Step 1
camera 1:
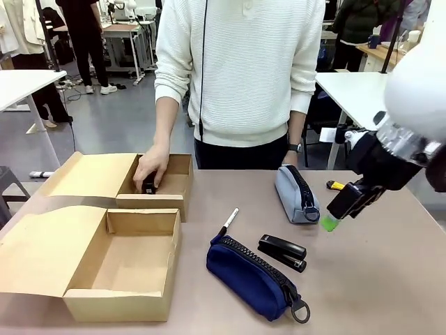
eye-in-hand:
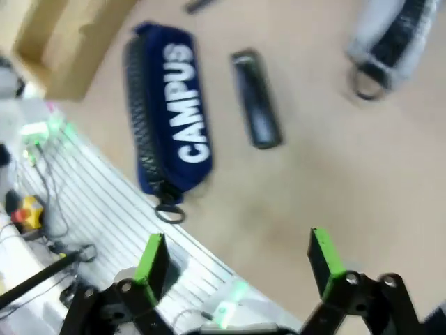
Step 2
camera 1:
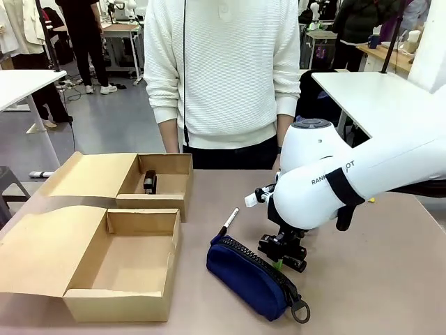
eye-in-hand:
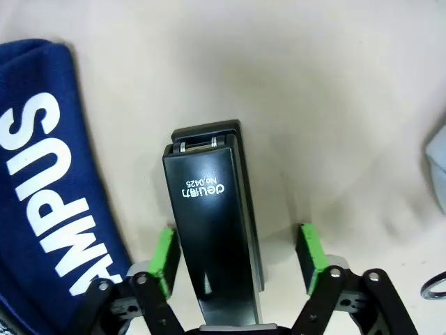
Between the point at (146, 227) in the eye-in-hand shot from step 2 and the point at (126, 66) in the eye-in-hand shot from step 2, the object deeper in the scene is the point at (146, 227) in the eye-in-hand shot from step 2.
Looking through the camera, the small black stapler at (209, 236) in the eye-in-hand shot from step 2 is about 11 centimeters away.
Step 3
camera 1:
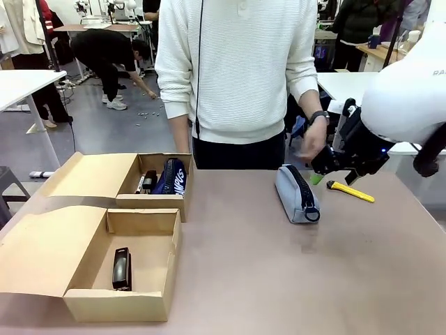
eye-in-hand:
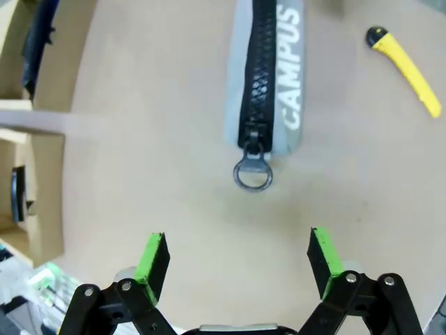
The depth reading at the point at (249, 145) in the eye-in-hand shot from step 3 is 24 centimeters.
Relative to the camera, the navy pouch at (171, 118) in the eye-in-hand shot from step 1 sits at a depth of 29 centimeters.
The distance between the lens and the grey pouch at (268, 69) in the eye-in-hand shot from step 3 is 21 centimeters.
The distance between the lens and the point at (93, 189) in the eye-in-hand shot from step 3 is 39 centimeters.
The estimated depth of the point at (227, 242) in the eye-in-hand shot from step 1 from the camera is 35 centimeters.
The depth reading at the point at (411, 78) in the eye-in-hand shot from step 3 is 25 centimeters.
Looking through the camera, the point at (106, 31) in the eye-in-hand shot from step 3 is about 35 centimeters away.
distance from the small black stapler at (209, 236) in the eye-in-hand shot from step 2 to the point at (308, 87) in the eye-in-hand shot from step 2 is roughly 8 centimeters
